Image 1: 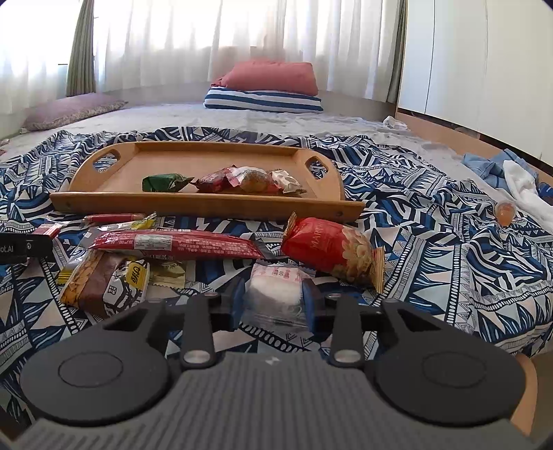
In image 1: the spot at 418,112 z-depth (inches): 47.8
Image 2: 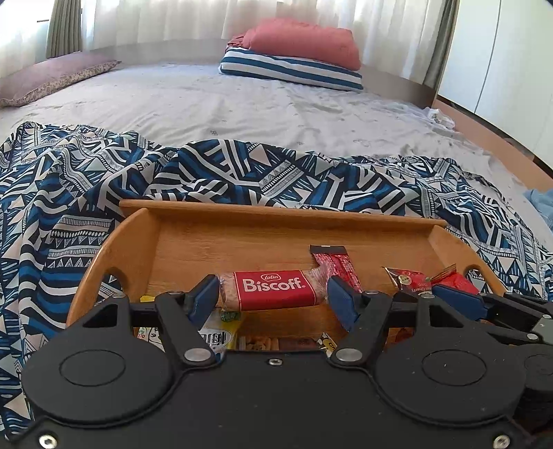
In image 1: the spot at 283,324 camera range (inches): 5.0
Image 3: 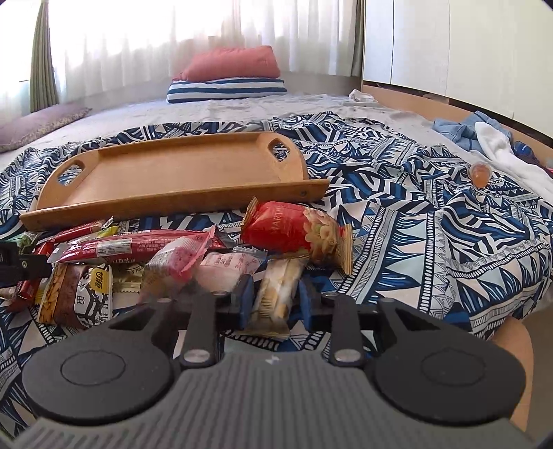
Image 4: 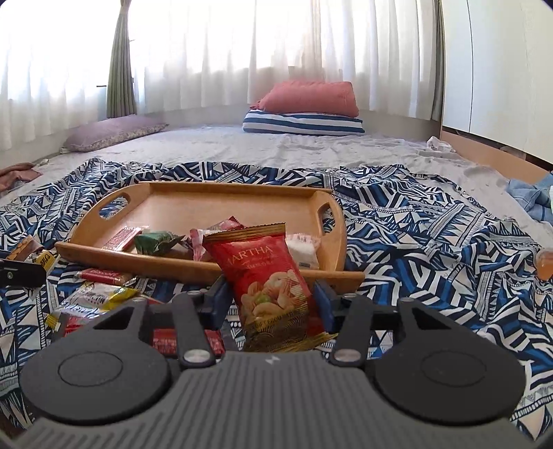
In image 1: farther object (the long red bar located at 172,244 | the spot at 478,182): spot at 478,182
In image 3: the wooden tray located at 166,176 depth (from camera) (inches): 12.7
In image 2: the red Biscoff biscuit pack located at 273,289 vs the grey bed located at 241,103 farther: grey bed
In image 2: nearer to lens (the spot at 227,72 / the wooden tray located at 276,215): wooden tray located at 276,215
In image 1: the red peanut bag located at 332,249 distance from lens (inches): 7.1
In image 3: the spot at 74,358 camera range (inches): 1.7
